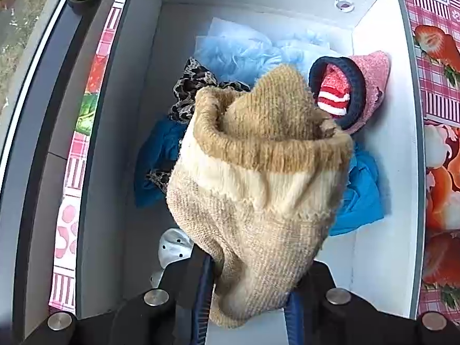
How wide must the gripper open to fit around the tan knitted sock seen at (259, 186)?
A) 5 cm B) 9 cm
A)
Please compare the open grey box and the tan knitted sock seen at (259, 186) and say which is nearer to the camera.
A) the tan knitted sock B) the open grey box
A)
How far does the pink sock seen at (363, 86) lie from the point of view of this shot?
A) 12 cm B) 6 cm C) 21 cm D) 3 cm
C)
